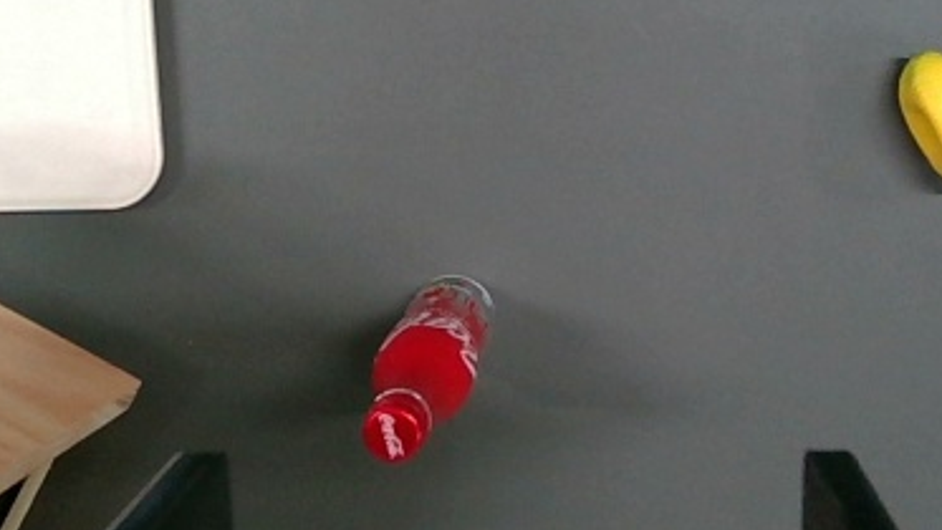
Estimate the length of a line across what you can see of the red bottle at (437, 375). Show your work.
Physical size ≈ 4.9 cm
Edges: (383, 348), (469, 391)
Size in pixels = √((469 - 383)² + (391 - 348)²) = 96 px
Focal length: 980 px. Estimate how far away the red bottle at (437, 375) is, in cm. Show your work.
Distance from the camera = focal length · physical size / size in pixels = 980 · 4.9 / 96 = 50.0 cm
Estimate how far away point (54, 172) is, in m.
0.61
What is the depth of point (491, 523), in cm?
63.3
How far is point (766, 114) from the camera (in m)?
0.60
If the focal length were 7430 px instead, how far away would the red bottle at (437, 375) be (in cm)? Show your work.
Distance from the camera = focal length · physical size / size in pixels = 7430 · 4.9 / 96 = 379.2 cm
